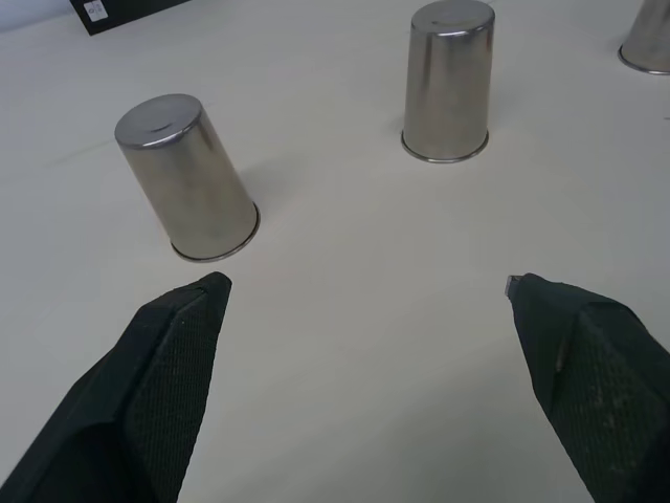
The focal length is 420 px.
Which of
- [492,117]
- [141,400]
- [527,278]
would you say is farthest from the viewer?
[492,117]

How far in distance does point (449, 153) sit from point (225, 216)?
0.14 m

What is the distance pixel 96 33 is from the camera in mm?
518

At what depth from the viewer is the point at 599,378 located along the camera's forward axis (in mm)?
66

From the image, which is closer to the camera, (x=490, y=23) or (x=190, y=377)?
(x=190, y=377)

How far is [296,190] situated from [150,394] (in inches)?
8.48

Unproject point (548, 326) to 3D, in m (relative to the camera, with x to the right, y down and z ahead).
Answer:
(0.042, 0.014, 0.081)

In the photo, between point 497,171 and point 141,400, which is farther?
point 497,171

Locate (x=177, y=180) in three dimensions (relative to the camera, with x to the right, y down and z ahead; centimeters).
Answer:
(-7.9, -3.7, 20.8)

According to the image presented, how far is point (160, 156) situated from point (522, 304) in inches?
6.84

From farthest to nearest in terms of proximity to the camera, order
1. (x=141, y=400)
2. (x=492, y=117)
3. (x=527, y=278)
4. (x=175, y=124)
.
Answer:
(x=492, y=117) > (x=175, y=124) > (x=527, y=278) > (x=141, y=400)

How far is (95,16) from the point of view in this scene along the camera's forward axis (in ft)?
1.67

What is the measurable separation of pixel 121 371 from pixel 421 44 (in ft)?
0.75

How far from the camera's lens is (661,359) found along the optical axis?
6.1 centimetres

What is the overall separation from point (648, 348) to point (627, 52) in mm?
329

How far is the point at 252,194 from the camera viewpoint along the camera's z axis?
0.27 m

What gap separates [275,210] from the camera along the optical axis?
0.855 feet

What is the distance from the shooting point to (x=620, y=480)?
63mm

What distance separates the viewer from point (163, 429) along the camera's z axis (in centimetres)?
6.6

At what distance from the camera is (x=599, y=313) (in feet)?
0.23

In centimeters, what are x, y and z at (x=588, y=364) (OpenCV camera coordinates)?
(4.3, 1.9, 6.9)

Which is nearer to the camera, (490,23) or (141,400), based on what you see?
(141,400)

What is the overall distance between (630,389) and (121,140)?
21.4 centimetres
